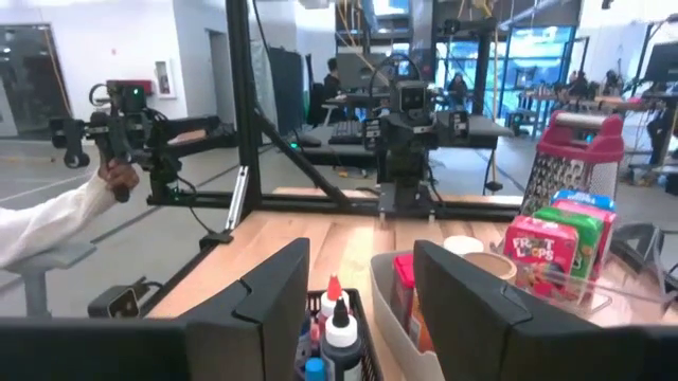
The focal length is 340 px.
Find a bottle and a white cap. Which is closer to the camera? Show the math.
Bottle: at (340, 344), depth ~ 28.6 cm
White cap: at (328, 303), depth ~ 32.1 cm
Depths: 28.6 < 32.1
Closer to the camera: bottle
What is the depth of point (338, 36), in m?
4.478
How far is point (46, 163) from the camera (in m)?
4.000
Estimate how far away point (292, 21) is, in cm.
447.7
